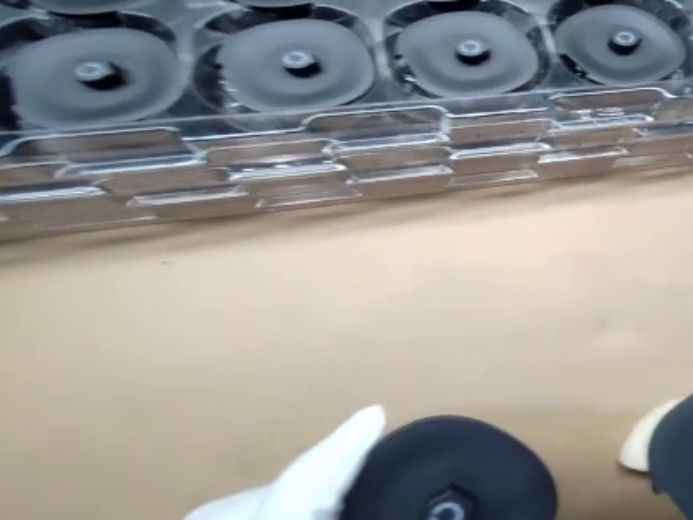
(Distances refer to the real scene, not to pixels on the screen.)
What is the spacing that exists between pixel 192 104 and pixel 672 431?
0.234m

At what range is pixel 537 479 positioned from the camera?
15.6cm

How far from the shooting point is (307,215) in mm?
300

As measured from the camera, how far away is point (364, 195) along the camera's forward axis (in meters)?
0.291

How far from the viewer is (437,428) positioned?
165 mm

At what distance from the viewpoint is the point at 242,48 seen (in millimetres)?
241

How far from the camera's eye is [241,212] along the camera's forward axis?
30.5 cm

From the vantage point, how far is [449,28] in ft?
0.732

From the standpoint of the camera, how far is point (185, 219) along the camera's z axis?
0.311 m

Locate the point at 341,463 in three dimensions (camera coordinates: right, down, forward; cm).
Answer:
(0.1, 7.2, 16.1)

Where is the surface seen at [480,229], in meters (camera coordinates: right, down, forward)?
(0.069, -0.021, 0.276)

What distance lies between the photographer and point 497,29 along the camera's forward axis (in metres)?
0.219

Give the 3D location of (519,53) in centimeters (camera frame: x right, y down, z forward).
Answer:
(7.3, -12.5, 21.6)
